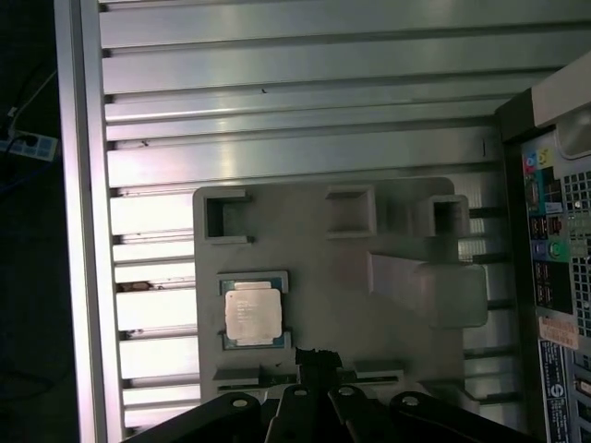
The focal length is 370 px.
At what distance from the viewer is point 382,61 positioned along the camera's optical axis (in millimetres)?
313

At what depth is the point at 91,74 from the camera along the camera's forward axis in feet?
1.008

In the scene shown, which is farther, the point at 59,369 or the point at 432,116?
the point at 59,369

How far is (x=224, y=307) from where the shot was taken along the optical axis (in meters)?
0.296

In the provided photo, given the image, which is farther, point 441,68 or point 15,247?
point 15,247

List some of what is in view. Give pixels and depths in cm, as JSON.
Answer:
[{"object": "cpu", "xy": [252, 311], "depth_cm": 28.4}]

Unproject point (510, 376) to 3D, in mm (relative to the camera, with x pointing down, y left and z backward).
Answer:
(128, -185, -309)

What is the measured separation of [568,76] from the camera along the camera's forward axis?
22.5 centimetres

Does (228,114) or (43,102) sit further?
(43,102)

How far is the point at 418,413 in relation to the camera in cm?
10.4

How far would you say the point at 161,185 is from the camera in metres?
0.308

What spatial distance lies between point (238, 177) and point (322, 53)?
0.425 feet

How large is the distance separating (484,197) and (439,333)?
12.2cm

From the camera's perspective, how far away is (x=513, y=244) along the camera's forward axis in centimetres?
29.4

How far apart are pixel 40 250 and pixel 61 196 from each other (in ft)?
0.583

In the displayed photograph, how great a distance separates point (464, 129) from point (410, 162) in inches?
2.20

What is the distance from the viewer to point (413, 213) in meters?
0.295

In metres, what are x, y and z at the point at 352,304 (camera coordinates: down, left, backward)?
(0.063, -0.048, -0.301)
